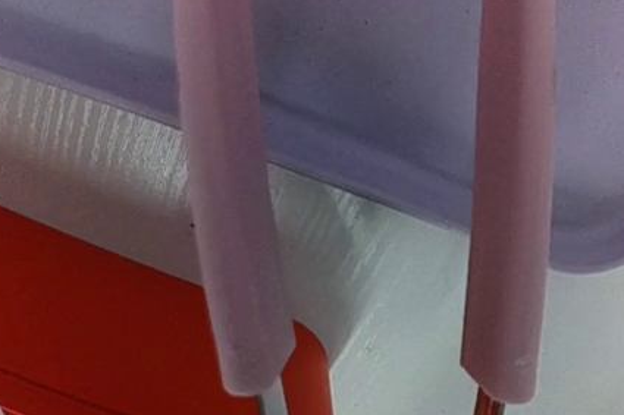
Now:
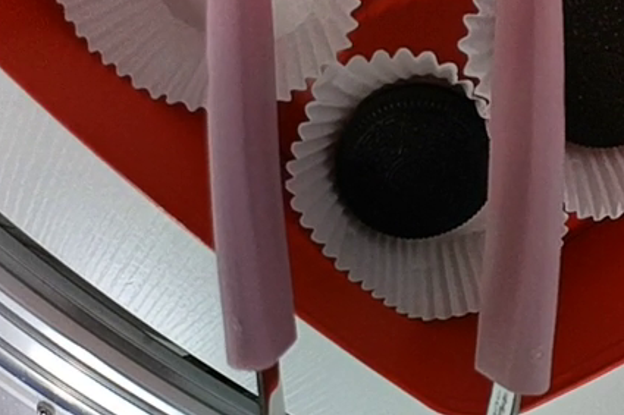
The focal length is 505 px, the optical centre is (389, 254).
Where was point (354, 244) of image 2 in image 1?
out of view
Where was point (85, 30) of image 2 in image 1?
out of view
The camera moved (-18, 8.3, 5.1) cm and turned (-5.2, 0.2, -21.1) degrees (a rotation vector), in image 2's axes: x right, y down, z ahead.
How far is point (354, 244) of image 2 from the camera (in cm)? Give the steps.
Match in image 1: out of view, so can't triangulate
Depth ≈ 14.4 cm
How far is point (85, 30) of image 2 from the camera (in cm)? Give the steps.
Match in image 1: out of view, so can't triangulate
Depth ≈ 9.8 cm
